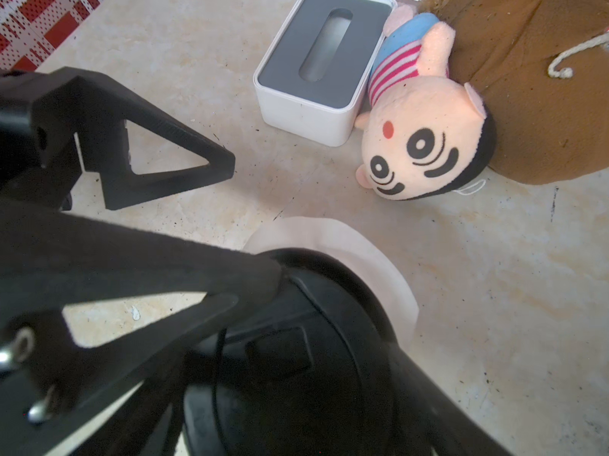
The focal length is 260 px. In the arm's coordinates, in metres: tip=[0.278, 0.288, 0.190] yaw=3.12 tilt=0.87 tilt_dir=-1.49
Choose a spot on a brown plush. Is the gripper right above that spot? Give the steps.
Brown plush: pixel (566, 122)
Spot straight below the gripper: (282, 369)
Offset right in the image ~ 0.227 m
Offset up in the image ~ 0.168 m
Image right, in the arm's axes = (cos(yaw), sin(yaw)) = (cos(3.12), sin(3.12)) = (-1.000, 0.022)
Image up, in the arm's axes = (-sin(yaw), cos(yaw)) = (-0.022, -1.000)
Move = offset right * image right + offset up * image up = 0.227 * (-1.000, 0.022) + 0.168 * (-0.022, -1.000) = (-0.231, -0.163) m
Goal = tip + move = (0.278, 0.288) + (-0.231, -0.163) = (0.047, 0.125) m
Distance to move = sqrt((-0.231)**2 + (-0.163)**2) = 0.283 m
Lined up (within 0.02 m)? 0.283 >= 0.02, so no
